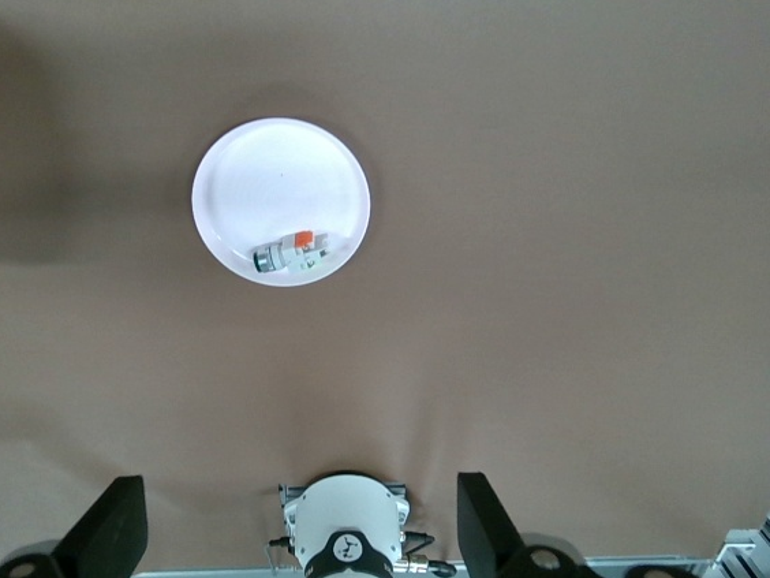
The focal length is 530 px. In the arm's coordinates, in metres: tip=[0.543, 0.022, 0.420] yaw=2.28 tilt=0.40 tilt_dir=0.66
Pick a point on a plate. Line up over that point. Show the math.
Plate: pixel (276, 178)
Going straight down, the gripper lands at: (327, 143)
Gap right in the image ~ -0.054 m
Gap up in the image ~ -0.037 m
Image right, in the arm's axes = (cos(yaw), sin(yaw)) = (cos(2.28), sin(2.28)) = (-0.651, 0.759)
Image up, in the arm's axes = (-sin(yaw), cos(yaw)) = (-0.759, -0.651)
Move = gap right * image right + gap up * image up = -0.054 * (-0.651, 0.759) + (-0.037) * (-0.759, -0.651) = (0.063, -0.017) m
Goal = tip + move = (0.543, 0.022) + (0.063, -0.017) = (0.606, 0.005) m
Distance to move = sqrt(0.063**2 + (-0.017)**2) = 0.065 m
Lined up already (within 0.02 m)? 0.065 >= 0.02, so no
